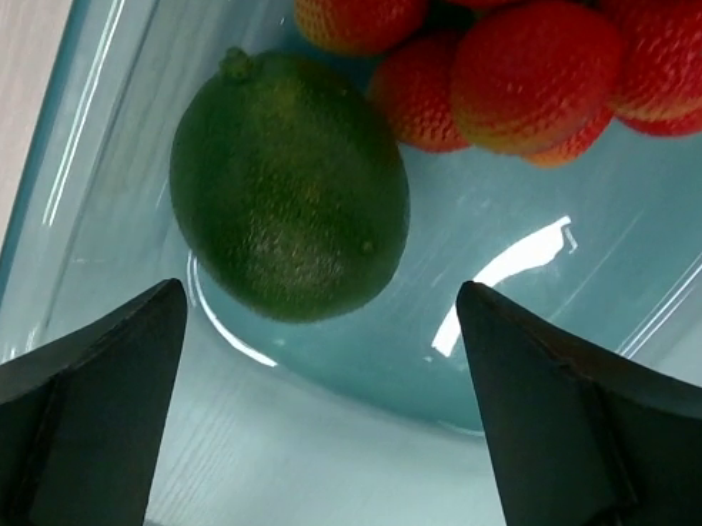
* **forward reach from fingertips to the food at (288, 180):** 15 mm.
